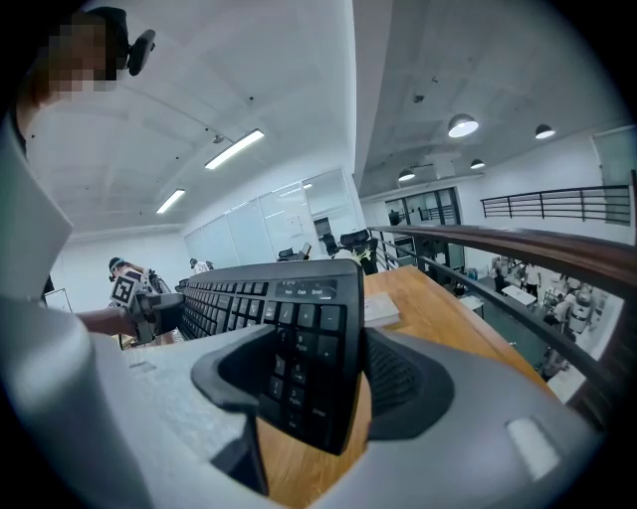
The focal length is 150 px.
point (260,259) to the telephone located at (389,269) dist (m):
not in frame
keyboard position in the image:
(298,338)
